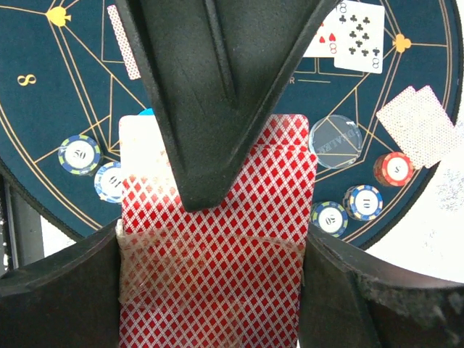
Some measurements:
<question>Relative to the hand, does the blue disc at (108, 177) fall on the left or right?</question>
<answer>It's left for the blue disc at (108, 177).</answer>
